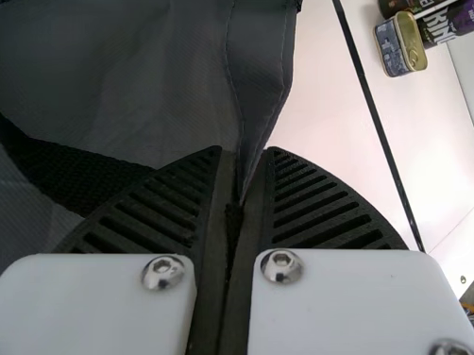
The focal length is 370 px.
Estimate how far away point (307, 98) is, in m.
0.503
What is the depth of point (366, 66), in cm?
59.1
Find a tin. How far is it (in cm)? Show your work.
Location: (398, 41)
Edge pixels: (391, 17), (408, 73)
Span in pixels = sqrt((408 - 391)**2 + (73 - 17)**2) = 59 px
True span ~ 9.3 cm
Depth = focal length * true span / span in pixels = 370 * 9.3 / 59 = 58.3 cm
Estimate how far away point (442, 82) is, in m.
0.722
